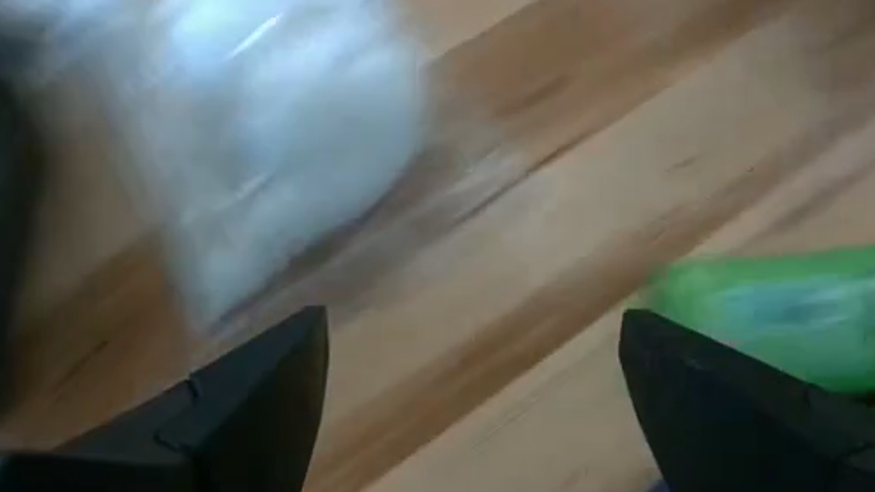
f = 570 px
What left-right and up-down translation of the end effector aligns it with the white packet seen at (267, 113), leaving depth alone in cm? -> 4.5 cm to the left / 3.8 cm up
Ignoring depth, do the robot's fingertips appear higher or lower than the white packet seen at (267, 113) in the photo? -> lower
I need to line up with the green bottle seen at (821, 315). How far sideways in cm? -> 9.1 cm to the right
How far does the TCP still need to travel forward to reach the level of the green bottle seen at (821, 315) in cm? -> 3.1 cm
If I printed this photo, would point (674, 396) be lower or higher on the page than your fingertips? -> lower
